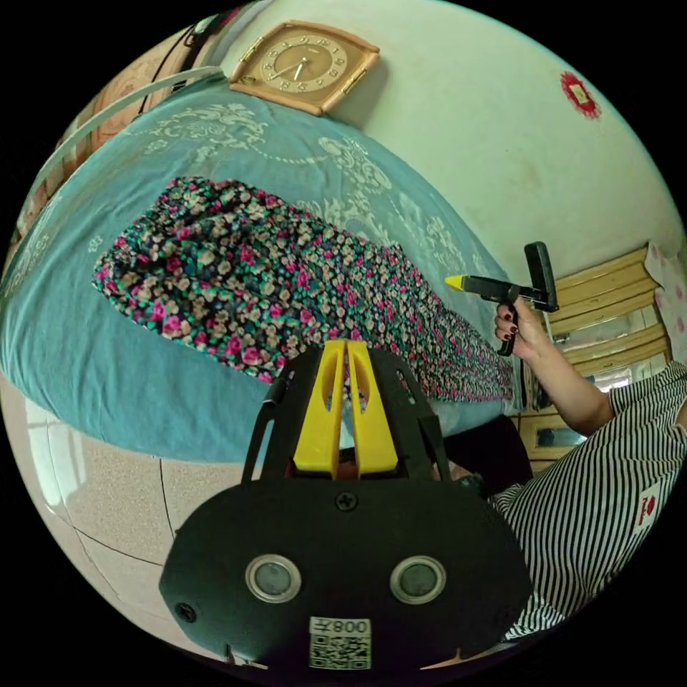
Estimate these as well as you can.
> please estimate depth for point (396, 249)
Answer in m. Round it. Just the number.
0.43
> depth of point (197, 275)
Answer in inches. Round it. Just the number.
7
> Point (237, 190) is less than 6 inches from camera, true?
no
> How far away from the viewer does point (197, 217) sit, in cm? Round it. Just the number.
18
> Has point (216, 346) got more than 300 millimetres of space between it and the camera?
no
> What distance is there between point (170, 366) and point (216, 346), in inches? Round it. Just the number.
3
